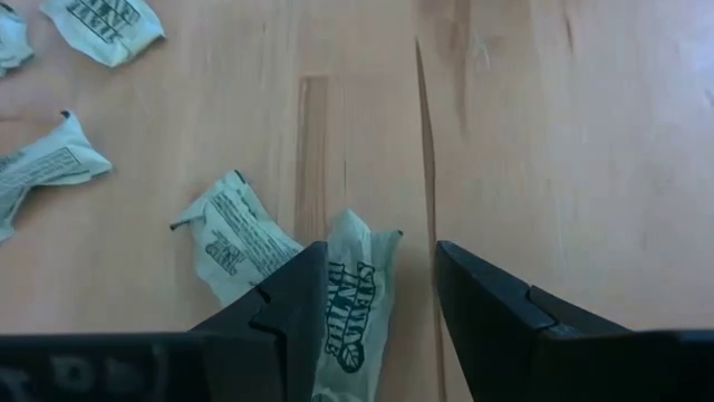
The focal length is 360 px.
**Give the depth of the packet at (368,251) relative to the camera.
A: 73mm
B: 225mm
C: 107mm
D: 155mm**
C

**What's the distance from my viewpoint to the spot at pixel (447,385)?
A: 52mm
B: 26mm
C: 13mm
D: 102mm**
D

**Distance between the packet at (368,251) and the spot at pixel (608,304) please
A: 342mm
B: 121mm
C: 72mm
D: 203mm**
C

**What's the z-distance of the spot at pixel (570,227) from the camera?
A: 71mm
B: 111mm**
B

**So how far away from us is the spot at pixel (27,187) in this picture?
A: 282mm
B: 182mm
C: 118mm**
C

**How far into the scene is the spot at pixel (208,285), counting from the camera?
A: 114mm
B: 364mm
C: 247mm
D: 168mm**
A

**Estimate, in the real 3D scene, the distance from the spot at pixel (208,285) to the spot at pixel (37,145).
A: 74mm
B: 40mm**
A

